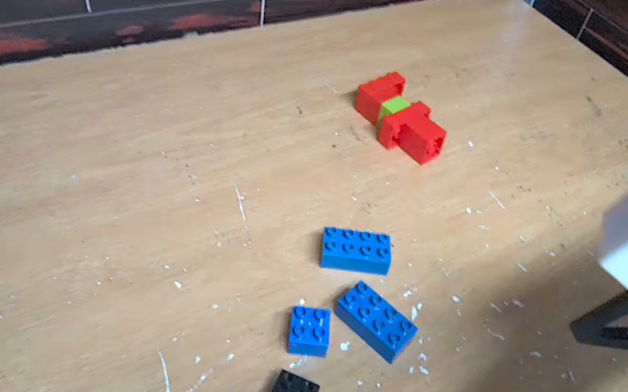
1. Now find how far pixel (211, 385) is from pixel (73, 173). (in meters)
Around 0.252 m
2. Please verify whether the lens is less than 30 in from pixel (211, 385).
Yes
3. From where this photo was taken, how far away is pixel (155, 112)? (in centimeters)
Around 55.6 cm
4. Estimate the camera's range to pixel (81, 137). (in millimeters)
Around 514 mm
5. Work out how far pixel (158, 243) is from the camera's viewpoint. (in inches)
Around 17.2 in
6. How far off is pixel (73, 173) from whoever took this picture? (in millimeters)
Around 479 mm
